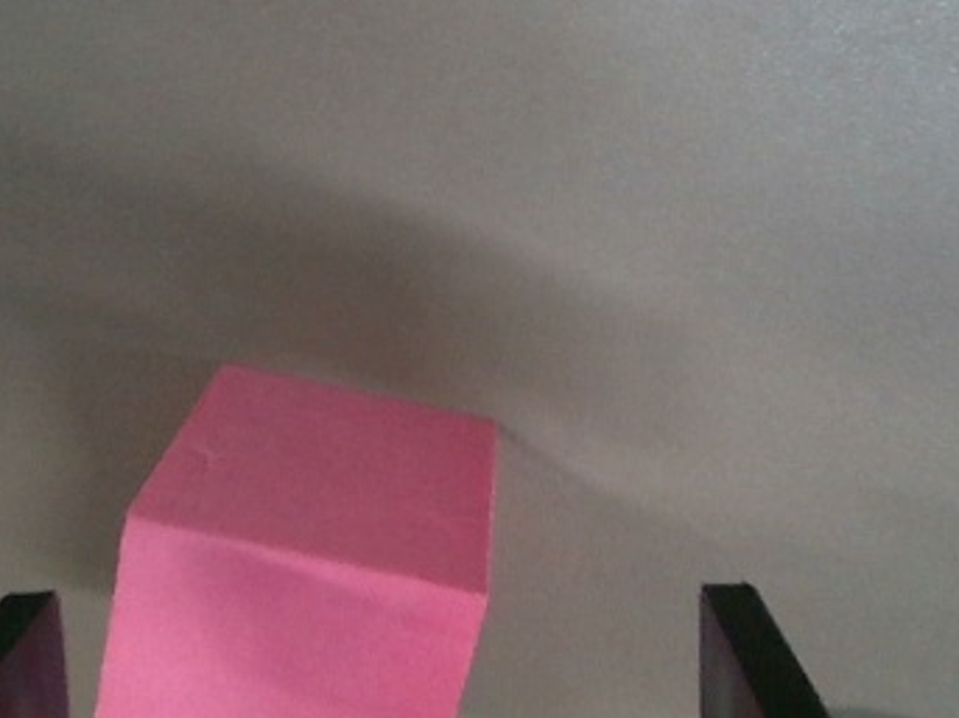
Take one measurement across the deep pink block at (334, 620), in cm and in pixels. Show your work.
Real size ≈ 5.7 cm
Opposite edges: (117, 573), (473, 650)
Size in the image = √((473 - 117)² + (650 - 573)²) = 364 px
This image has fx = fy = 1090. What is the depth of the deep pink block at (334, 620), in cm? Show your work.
Depth = focal length · real size / size in the image = 1090 · 5.7 / 364 = 17.1 cm
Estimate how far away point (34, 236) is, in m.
0.22
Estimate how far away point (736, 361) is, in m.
0.22
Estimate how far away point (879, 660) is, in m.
0.24
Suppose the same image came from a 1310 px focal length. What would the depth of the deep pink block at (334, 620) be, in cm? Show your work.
Depth = focal length · real size / size in the image = 1310 · 5.7 / 364 = 20.5 cm
